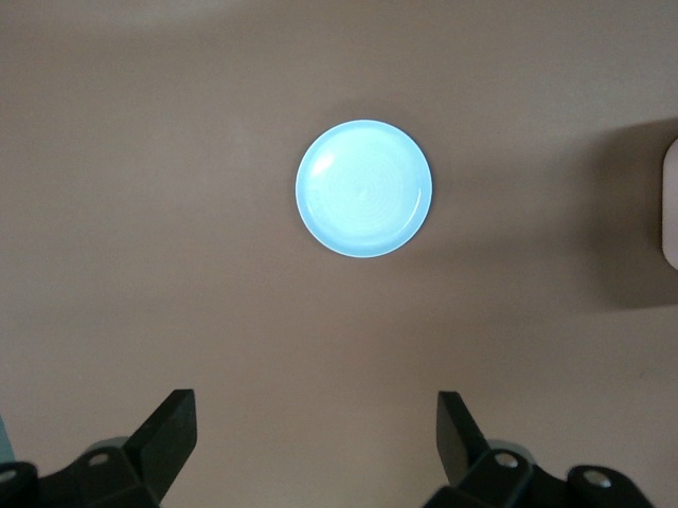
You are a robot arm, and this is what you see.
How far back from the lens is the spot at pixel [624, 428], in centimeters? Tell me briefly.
Roughly 62.9 centimetres.
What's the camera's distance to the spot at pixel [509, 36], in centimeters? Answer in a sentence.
The depth is 52.3 centimetres.
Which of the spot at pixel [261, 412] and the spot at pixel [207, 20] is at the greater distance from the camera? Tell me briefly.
The spot at pixel [261, 412], I'd say.
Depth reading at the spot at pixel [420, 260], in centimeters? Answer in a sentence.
That's 59.2 centimetres.
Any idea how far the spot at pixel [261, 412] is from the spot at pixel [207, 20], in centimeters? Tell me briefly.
Approximately 57.9 centimetres.
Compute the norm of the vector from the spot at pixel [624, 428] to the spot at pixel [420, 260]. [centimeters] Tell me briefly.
Best guess: 41.6 centimetres.
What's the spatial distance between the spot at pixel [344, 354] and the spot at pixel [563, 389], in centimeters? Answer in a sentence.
That's roughly 33.7 centimetres.
